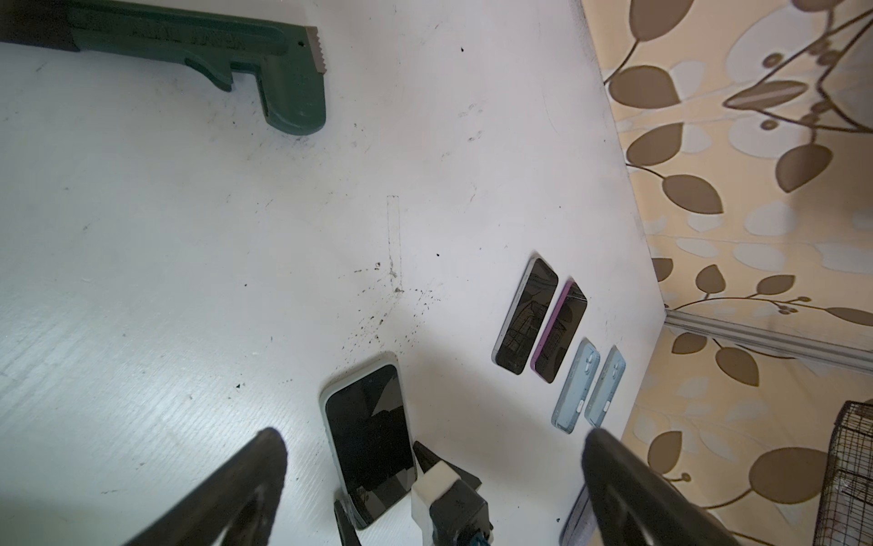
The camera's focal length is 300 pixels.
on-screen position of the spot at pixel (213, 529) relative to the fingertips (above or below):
below
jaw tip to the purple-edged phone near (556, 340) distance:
42.7 centimeters
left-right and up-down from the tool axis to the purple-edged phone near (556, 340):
right: 19.3 centimeters, down: 21.2 centimeters
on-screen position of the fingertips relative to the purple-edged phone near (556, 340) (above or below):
below
